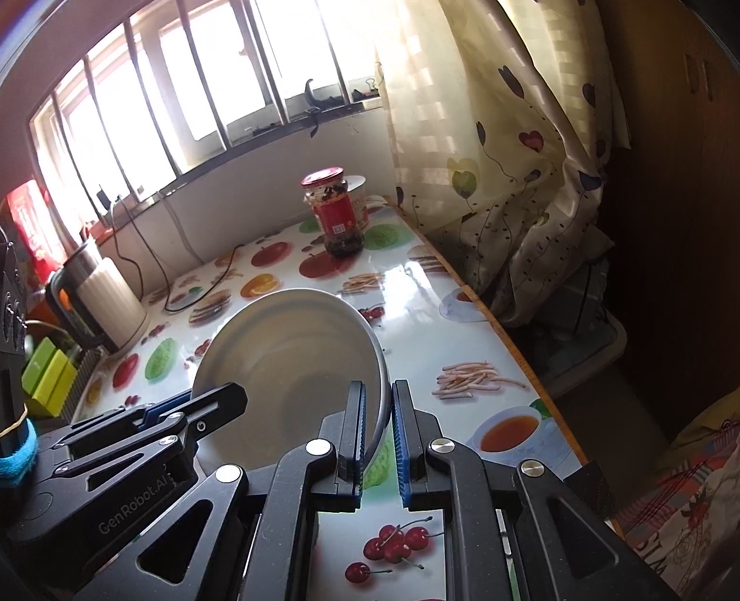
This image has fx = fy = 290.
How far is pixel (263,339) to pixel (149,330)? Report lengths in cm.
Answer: roughly 51.7 cm
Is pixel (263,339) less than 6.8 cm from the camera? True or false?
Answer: false
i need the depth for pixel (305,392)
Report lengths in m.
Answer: roughly 0.152 m
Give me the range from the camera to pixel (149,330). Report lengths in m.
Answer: roughly 0.484 m
